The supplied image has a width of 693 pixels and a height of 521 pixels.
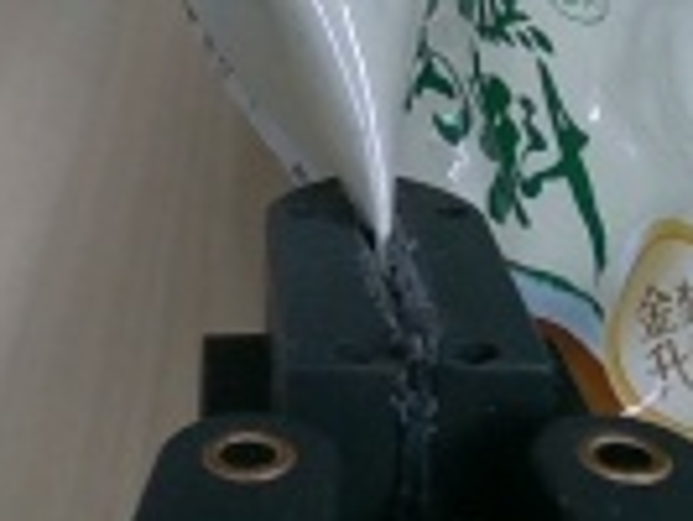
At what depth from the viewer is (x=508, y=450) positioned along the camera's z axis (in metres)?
0.083

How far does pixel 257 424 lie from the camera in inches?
2.99

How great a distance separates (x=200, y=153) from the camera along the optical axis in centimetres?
19.8

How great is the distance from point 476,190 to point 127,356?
7.5 centimetres

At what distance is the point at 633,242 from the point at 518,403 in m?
0.065

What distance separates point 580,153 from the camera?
14.4 cm

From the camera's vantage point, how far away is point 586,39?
0.157 meters

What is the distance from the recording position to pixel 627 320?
135mm

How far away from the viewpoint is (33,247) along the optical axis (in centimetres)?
18.4

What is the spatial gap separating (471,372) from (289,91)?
0.039 meters

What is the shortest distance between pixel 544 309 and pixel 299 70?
0.138 feet

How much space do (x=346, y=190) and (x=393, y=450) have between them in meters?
0.029

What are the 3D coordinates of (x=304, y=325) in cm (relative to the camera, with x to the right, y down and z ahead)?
(-0.3, 0.5, 8.5)

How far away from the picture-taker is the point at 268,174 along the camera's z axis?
200 millimetres

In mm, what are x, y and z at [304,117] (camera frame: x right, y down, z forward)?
(-4, -14, 107)

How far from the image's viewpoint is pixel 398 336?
3.40 inches

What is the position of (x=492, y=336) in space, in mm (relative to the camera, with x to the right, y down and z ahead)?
(11, 6, 85)
